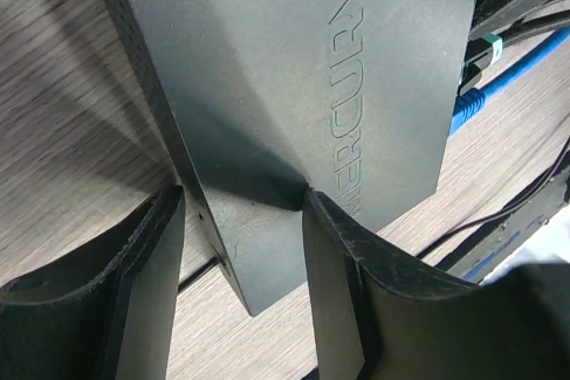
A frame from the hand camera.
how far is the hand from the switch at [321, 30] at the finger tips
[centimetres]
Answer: 6.2 cm
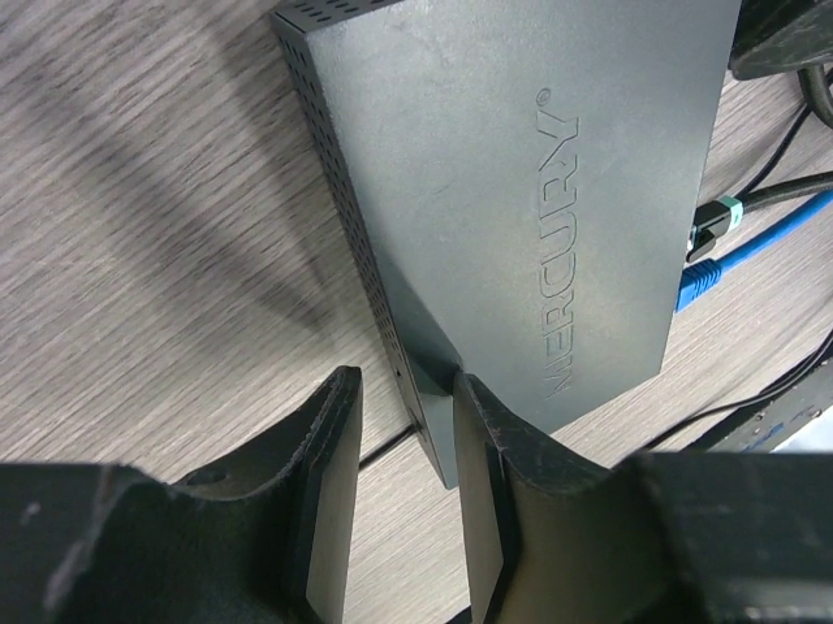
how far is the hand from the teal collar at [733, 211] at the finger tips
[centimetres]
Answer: 13.8 cm
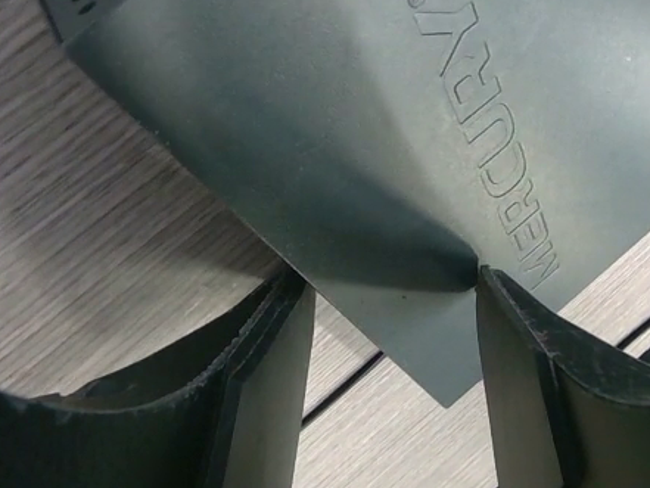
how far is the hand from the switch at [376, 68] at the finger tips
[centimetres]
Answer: 6.7 cm
